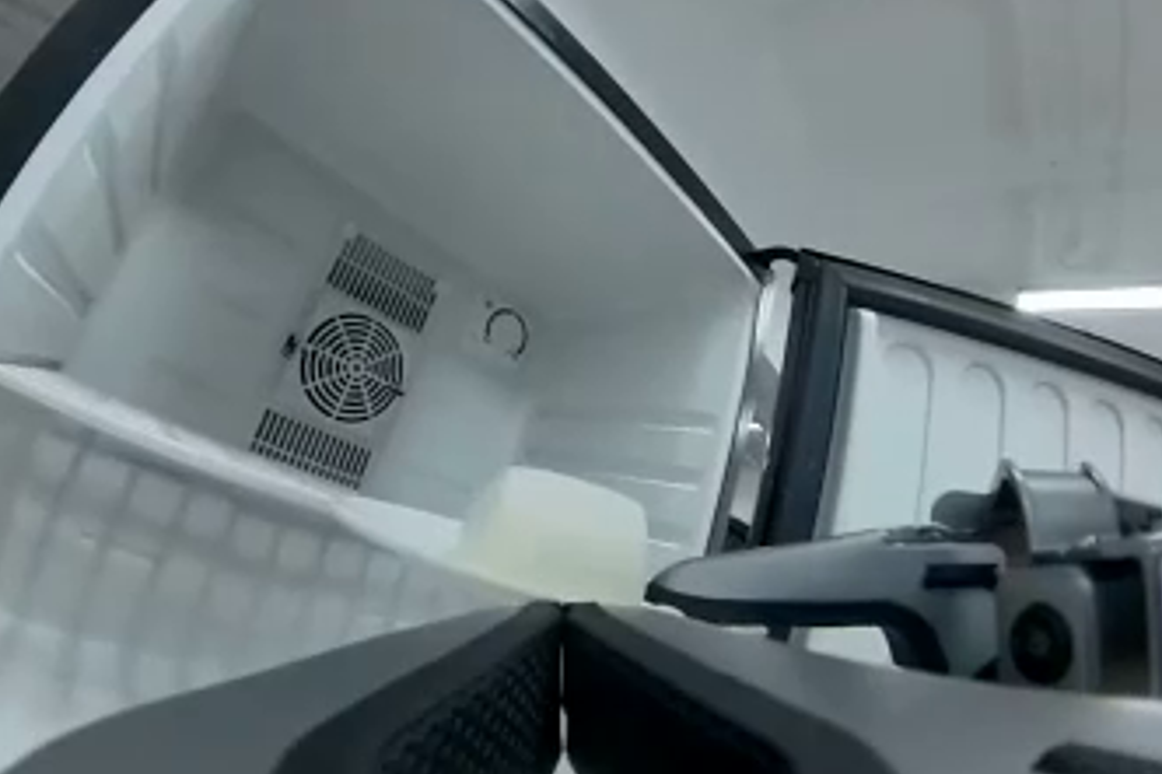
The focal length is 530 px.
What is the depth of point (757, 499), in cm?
31.0
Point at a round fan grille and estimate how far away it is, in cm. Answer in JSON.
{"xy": [351, 355], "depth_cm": 38.2}
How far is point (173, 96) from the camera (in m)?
0.188
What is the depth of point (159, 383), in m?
0.295
